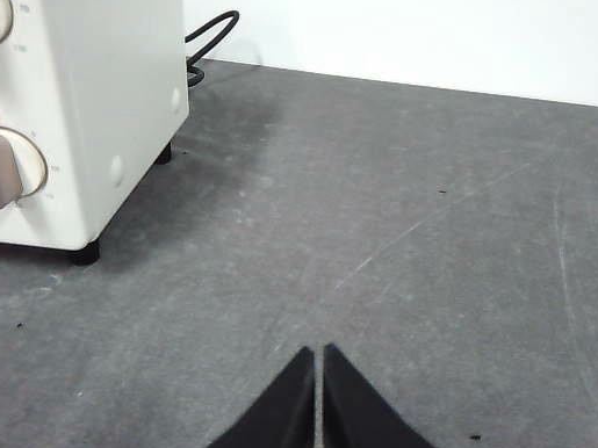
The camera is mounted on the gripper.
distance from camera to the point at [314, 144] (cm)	51.0
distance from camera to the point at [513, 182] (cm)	47.5
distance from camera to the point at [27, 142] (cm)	26.0
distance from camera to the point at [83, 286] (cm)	31.4
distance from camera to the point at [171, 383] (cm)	25.9
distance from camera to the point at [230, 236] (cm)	37.0
